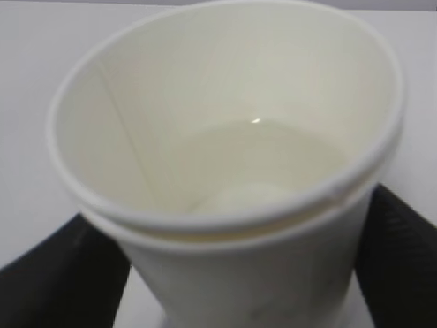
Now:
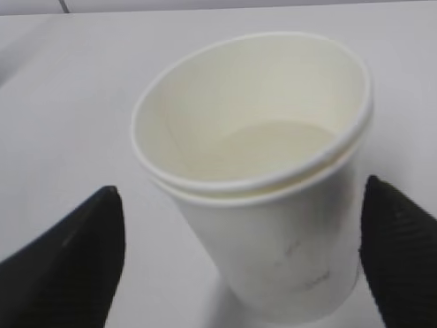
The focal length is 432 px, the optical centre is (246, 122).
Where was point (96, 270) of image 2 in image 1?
on the gripper
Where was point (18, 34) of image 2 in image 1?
out of view
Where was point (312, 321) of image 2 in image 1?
out of view
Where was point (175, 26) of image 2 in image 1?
[108, 23]
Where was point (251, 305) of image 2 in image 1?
out of view
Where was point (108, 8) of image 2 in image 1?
out of view
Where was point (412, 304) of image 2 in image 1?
on the gripper
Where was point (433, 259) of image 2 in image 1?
on the gripper
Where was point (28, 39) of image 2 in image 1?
out of view
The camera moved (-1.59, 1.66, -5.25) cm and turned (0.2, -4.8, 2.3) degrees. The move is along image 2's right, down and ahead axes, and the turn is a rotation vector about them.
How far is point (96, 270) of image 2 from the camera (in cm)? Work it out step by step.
Match in image 1: it moves with the camera, so can't triangulate
Depth ≈ 9.4 cm
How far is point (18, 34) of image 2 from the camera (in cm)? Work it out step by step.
Match in image 1: out of view, so can't triangulate
Depth ≈ 47.1 cm
